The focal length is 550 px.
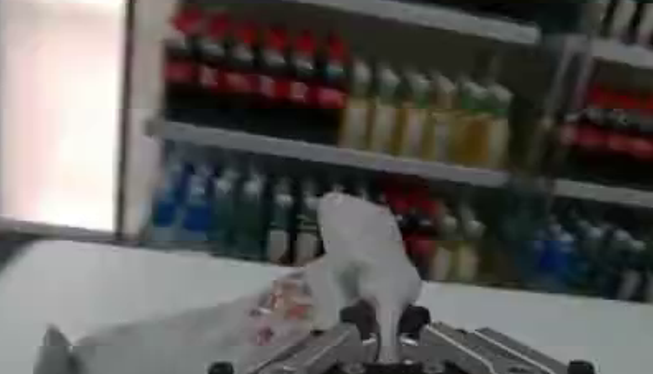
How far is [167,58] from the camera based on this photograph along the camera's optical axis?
126.6cm

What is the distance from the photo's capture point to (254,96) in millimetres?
1287

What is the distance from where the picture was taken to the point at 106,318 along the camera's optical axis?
444 millimetres

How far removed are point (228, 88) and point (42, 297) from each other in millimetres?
872

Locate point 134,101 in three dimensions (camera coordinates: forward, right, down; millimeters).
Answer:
(1221, -424, -190)

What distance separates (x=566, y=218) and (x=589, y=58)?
1.765 feet

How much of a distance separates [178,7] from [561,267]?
125.6 cm

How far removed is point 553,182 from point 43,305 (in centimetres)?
109.7

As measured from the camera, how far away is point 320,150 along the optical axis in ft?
4.262

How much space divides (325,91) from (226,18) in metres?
0.338

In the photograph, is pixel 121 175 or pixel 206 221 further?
pixel 206 221

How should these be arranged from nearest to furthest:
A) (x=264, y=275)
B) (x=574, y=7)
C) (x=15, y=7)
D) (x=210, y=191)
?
(x=264, y=275), (x=574, y=7), (x=210, y=191), (x=15, y=7)

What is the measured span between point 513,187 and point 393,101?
367mm

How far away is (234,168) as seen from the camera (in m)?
1.445

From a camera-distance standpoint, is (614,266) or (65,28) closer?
(614,266)

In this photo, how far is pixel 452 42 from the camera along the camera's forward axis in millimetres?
1609

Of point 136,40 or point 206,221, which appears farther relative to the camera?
point 206,221

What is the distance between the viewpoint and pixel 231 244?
4.542 ft

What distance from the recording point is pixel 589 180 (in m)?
1.387

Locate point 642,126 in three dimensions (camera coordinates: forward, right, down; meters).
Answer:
(1.380, 0.828, -0.160)

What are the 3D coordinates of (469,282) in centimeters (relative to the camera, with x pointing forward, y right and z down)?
(144.7, 38.4, 25.6)

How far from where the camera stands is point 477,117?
4.387 feet

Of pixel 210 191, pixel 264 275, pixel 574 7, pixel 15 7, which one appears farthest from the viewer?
pixel 15 7
